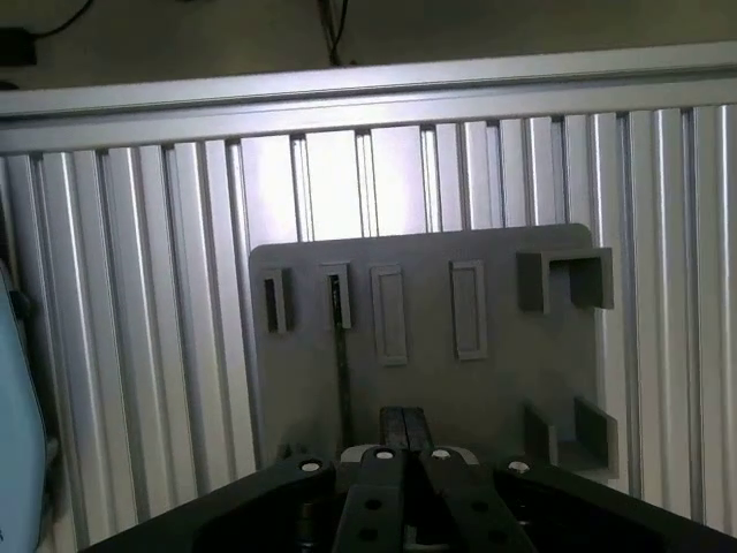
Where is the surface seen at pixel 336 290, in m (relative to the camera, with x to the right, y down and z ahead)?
(-0.017, 0.005, 0.251)

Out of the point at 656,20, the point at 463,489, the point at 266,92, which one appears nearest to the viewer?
the point at 463,489

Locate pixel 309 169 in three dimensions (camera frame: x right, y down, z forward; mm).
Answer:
(-36, -68, 275)

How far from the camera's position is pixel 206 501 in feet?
0.282

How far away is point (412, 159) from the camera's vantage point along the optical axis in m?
0.276

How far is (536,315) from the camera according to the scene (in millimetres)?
275

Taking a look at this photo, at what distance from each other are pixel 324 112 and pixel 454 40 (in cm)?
93.0

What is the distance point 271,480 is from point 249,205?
208 mm

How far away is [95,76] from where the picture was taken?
109.5 cm

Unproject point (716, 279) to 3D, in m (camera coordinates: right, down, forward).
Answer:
(0.221, -0.001, 0.284)

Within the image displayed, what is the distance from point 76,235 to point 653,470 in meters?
0.394

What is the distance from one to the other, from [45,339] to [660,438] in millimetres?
394

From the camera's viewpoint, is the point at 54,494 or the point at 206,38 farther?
the point at 206,38

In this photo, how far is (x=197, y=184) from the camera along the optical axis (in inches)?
10.82

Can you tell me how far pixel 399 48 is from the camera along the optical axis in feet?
3.444

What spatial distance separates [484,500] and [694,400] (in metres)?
0.279

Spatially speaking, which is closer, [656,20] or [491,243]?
[491,243]

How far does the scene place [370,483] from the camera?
94 millimetres

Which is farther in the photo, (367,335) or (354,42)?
(354,42)

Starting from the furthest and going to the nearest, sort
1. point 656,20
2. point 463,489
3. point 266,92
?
point 656,20 > point 266,92 > point 463,489

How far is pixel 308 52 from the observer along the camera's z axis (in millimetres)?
1090

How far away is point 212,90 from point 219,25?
1.001 meters

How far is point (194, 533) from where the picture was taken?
0.076 m
